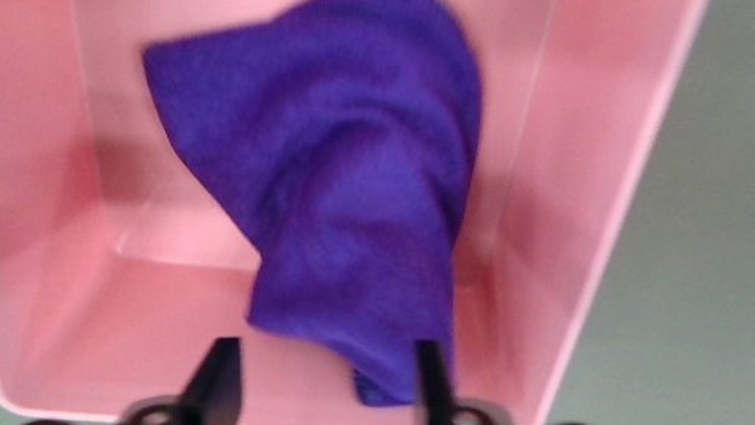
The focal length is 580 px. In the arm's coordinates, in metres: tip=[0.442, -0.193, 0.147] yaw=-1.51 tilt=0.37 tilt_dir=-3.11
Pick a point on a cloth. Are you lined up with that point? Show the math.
Cloth: at (324, 119)
Going straight down, the gripper lands at: (345, 178)
Error right in the picture ≈ -0.010 m
Error up in the picture ≈ 0.022 m
Picture right, in the arm's axes = (cos(yaw), sin(yaw)) = (cos(-1.51), sin(-1.51)) = (0.061, -0.998)
Picture up, in the arm's axes = (-sin(yaw), cos(yaw)) = (0.998, 0.061)
Move = error right · picture right + error up · picture up = -0.010 · (0.061, -0.998) + 0.022 · (0.998, 0.061) = (0.021, 0.011) m
Target = tip + move = (0.442, -0.193) + (0.021, 0.011) = (0.463, -0.182) m
Distance to move = √(0.021² + 0.011²) = 0.024 m
Lined up (within 0.02 m)? 0.024 ≥ 0.02, so no
